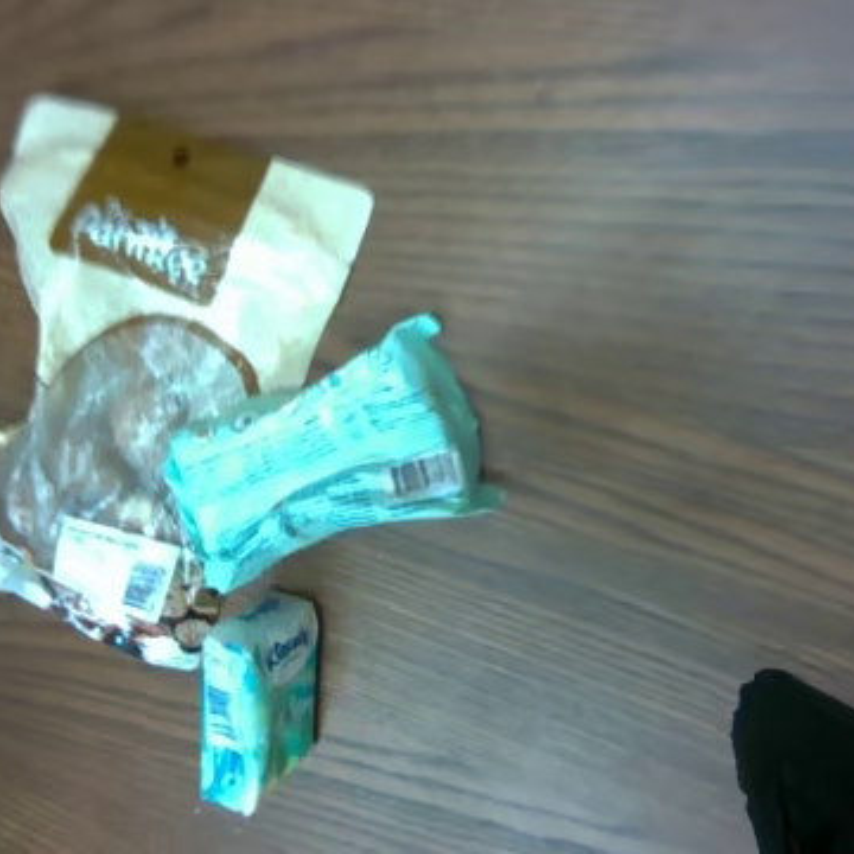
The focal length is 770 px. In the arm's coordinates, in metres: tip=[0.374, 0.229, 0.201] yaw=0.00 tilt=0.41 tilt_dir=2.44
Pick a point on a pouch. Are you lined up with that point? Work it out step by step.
Pouch: pixel (176, 238)
Going straight down, the gripper lands at: (545, 428)
Offset right in the image ≈ -0.138 m
Offset up in the image ≈ 0.070 m
Image right, in the arm's axes = (cos(yaw), sin(yaw)) = (cos(0.00), sin(0.00)) = (1.000, 0.000)
Image up, in the arm's axes = (-sin(yaw), cos(yaw)) = (0.000, 1.000)
Move = offset right · image right + offset up · image up = -0.138 · (1.000, 0.000) + 0.070 · (0.000, 1.000) = (-0.138, 0.070) m
Target = tip + move = (0.374, 0.229) + (-0.138, 0.070) = (0.236, 0.299) m
Distance to move = √((-0.138)² + 0.070²) = 0.155 m
Lined up (within 0.02 m)? 0.155 ≥ 0.02, so no
